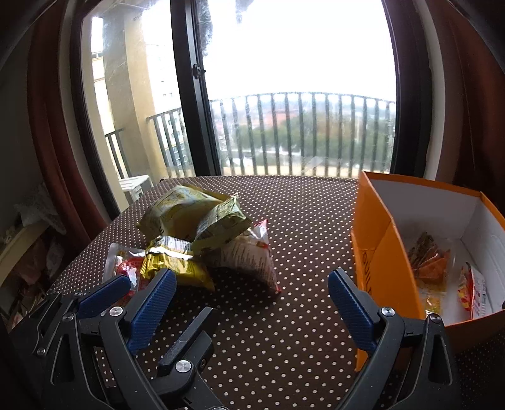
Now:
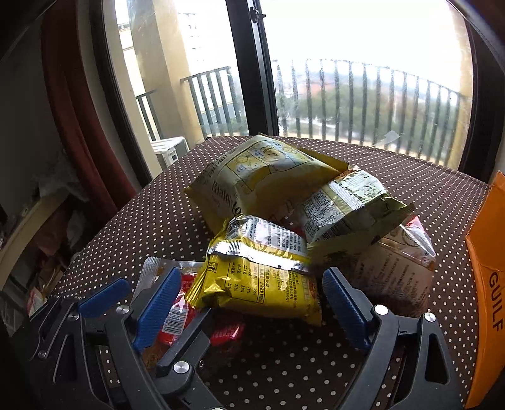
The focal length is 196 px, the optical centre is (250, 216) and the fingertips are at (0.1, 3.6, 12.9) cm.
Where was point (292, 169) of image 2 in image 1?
[192, 205]
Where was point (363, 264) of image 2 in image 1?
[224, 252]
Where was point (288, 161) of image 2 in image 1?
[189, 200]
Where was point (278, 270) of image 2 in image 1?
[182, 260]
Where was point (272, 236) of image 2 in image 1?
[177, 244]
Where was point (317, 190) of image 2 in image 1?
[207, 214]
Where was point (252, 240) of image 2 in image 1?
[166, 246]
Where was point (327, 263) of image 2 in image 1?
[202, 254]
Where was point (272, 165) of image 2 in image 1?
[180, 204]
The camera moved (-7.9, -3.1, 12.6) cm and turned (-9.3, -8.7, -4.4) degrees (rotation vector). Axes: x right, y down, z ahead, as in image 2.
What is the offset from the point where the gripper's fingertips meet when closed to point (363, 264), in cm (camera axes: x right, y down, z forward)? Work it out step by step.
In image 1: (224, 252)
Lens distortion: too large to triangulate
Estimated depth ≈ 12.1 cm
Right of the camera ≈ 8.2 cm
Down from the camera ≈ 3.5 cm
From the fingertips = (right, down, depth) − fingertips = (8.2, 3.5, 12.1) − (0.1, 3.6, 12.9) = (8.1, -0.1, -0.8) cm
Is that point where the fingertips would close? no
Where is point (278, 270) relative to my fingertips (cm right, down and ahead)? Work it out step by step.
In image 1: (182, 260)
Lens distortion: too large to triangulate
Estimated depth ≈ 11.9 cm
Right of the camera = (x − centre x) × depth ÷ focal length = (278 − 250) × 11.9 ÷ 196 = 1.7 cm
Down from the camera = (y − centre y) × depth ÷ focal length = (270 − 216) × 11.9 ÷ 196 = 3.3 cm
From the fingertips = (right, down, depth) − fingertips = (1.7, 3.3, 11.9) − (0.1, 3.6, 12.9) = (1.6, -0.3, -1.0) cm
Is that point where the fingertips would close? yes
